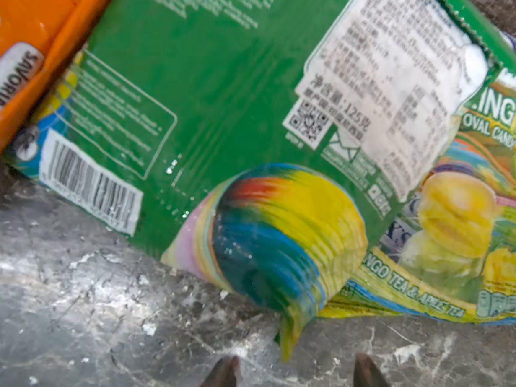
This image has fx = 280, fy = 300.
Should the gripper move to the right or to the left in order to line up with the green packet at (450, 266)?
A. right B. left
A. right
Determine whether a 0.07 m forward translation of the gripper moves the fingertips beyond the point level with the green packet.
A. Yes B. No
A. Yes
